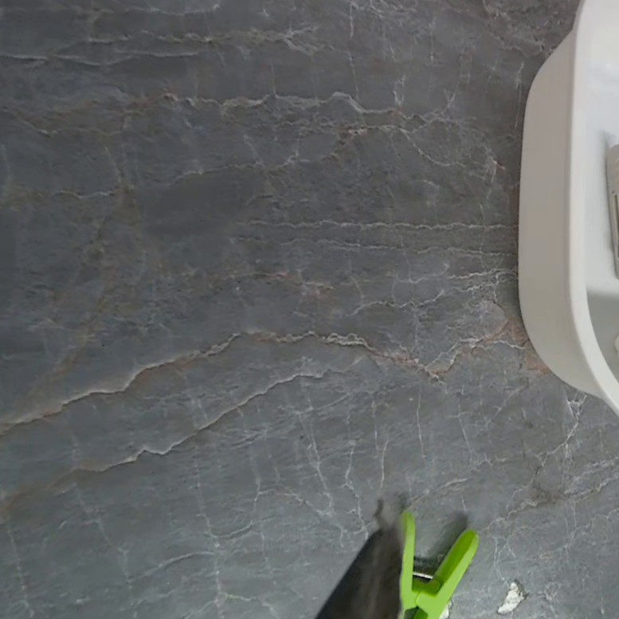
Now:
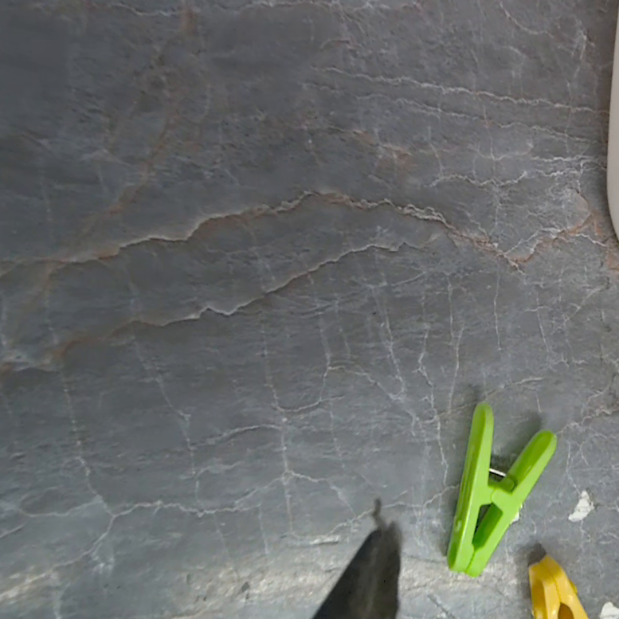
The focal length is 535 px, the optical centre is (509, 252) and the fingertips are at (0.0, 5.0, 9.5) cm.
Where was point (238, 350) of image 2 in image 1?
[173, 486]
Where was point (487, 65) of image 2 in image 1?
[402, 199]
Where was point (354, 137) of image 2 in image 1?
[279, 279]
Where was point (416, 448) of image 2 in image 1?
[344, 559]
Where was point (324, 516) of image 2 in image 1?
out of view
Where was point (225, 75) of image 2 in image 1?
[158, 240]
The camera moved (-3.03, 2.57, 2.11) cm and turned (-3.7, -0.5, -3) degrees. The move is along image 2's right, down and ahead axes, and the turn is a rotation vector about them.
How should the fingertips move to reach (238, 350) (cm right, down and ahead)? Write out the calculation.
Match in image 1: (173, 486)
Lens distortion: small, but non-square pixels can throw off triangulation
Depth by eye ≈ 14.8 cm
Right of the camera = (x − centre x) × depth ÷ focal length = (238 − 509) × 14.8 ÷ 535 = -7.5 cm
Down from the camera = (y − centre y) × depth ÷ focal length = (350 − 252) × 14.8 ÷ 535 = 2.7 cm
From the fingertips = (right, down, depth) − fingertips = (-7.5, 2.7, 14.8) − (0.0, 5.0, 9.5) = (-7.5, -2.3, 5.3) cm
Would closing now pinch that exact spot? no
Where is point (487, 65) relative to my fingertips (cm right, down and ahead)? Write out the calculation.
Match in image 1: (402, 199)
Lens distortion: small, but non-square pixels can throw off triangulation
Depth by eye ≈ 18.2 cm
Right of the camera ≈ -0.8 cm
Down from the camera ≈ -6.0 cm
From the fingertips = (right, down, depth) − fingertips = (-0.8, -6.0, 18.2) − (0.0, 5.0, 9.5) = (-0.8, -11.0, 8.7) cm
Would closing now pinch that exact spot? no
